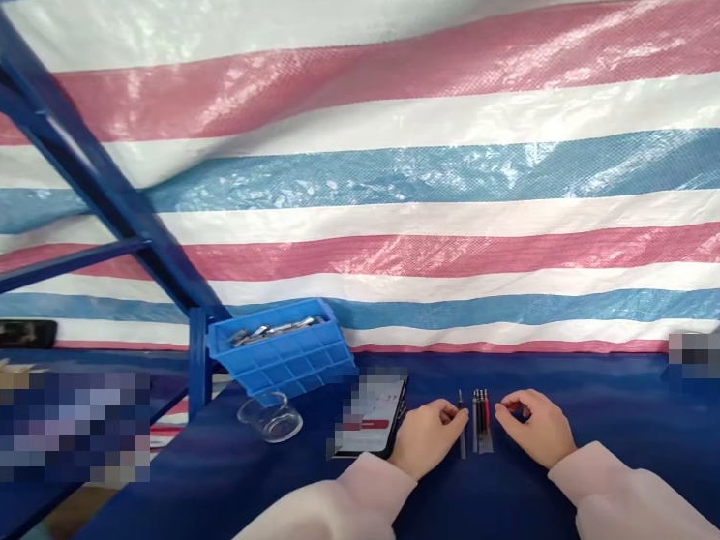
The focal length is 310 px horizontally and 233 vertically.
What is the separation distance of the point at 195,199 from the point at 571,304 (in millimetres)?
546

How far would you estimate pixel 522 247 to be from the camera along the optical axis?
0.351 metres

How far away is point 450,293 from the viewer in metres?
0.425

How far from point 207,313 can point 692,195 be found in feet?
2.268

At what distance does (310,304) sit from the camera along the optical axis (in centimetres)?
52.6

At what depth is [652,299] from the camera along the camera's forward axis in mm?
355

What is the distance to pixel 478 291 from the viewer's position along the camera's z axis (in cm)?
41.7

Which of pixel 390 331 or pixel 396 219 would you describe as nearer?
pixel 396 219

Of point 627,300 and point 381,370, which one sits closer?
point 627,300

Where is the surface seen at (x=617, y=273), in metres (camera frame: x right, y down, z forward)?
(0.344, 0.000, 0.345)

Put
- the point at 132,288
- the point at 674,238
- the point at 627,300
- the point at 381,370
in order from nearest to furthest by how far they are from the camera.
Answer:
1. the point at 674,238
2. the point at 627,300
3. the point at 381,370
4. the point at 132,288

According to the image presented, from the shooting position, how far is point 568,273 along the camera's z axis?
0.366 metres

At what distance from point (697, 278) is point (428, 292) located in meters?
0.390

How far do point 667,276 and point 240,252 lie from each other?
1.952 ft

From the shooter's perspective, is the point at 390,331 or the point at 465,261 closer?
the point at 465,261

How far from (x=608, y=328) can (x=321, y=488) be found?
46.8 centimetres

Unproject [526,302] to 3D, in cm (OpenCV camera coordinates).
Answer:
(24.6, 6.2, 42.2)

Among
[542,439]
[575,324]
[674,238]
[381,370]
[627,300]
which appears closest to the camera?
[542,439]

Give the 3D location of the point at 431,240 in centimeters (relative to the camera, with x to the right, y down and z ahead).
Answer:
(9.1, -5.2, 40.4)

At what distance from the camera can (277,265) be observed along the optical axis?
0.495 metres

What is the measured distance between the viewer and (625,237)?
31.7cm

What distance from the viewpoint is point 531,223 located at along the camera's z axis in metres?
0.335

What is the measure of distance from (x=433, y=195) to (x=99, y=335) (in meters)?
0.809
